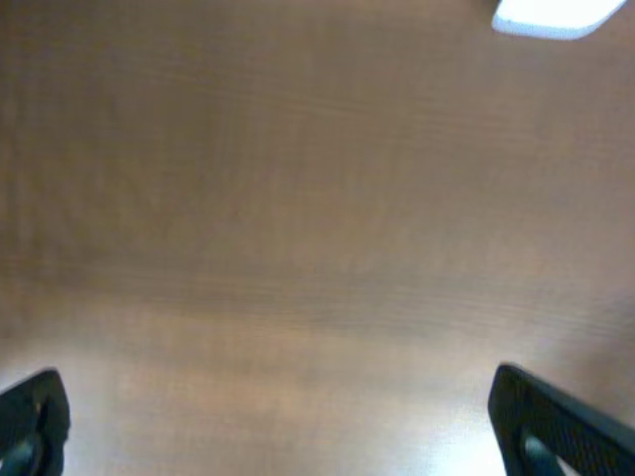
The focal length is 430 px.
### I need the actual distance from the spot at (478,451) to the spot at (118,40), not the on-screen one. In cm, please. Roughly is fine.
47 centimeters

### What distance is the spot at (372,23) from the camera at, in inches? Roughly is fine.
15 inches

